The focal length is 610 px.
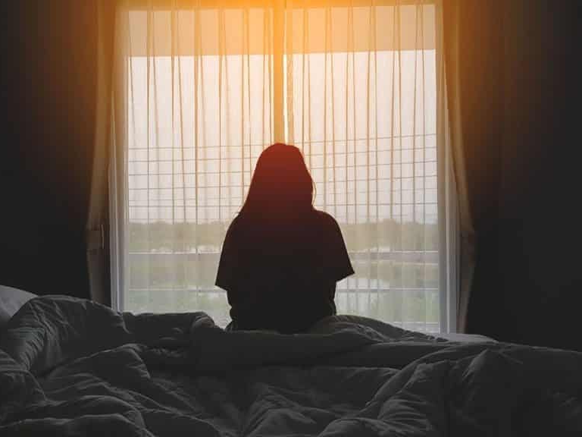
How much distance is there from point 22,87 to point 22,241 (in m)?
0.83

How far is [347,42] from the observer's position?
3234 mm

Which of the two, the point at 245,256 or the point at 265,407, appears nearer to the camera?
the point at 265,407

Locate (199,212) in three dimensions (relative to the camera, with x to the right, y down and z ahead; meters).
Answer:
(-0.49, -0.03, 3.24)

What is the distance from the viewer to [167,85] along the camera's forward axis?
3259 mm

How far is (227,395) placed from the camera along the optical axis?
136cm

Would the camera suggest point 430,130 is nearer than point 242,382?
No

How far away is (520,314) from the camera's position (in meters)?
3.21

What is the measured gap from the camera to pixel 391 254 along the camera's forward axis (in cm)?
323

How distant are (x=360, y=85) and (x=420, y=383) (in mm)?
2357

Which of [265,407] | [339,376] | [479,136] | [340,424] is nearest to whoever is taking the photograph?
[340,424]

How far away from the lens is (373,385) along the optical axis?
133cm

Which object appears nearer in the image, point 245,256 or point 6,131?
point 245,256

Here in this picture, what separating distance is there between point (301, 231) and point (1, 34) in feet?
7.24

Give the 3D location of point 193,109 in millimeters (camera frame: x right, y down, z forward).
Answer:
(-521, -582, 3247)

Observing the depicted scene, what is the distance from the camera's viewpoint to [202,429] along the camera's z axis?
3.41 feet

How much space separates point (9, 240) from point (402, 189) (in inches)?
83.2

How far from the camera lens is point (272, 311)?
1918 millimetres

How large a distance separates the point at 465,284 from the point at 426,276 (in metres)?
0.20

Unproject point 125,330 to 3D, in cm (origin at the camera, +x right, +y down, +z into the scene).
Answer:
(-46, 31, 169)

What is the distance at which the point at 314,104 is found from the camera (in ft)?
10.6

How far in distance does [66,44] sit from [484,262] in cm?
250

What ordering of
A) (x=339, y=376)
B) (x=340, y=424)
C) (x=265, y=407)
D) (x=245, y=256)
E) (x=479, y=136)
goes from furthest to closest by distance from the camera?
(x=479, y=136)
(x=245, y=256)
(x=339, y=376)
(x=265, y=407)
(x=340, y=424)
